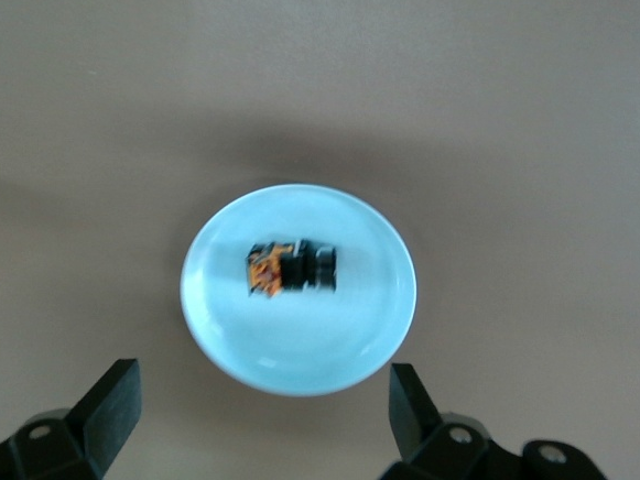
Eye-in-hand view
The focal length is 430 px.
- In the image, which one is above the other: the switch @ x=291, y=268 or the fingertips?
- The switch @ x=291, y=268.
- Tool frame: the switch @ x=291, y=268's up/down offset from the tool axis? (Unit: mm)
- Up: 5 millimetres.
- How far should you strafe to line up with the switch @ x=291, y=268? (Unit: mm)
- Right: 8 millimetres.
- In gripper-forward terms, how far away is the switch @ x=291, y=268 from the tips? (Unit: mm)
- Approx. 153 millimetres.
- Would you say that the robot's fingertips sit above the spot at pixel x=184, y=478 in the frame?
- Yes.
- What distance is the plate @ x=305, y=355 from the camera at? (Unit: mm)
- Approx. 364 millimetres.
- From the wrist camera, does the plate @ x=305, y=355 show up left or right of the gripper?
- Right.
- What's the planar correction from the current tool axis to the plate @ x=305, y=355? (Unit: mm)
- Right: 20 millimetres; down: 81 millimetres.
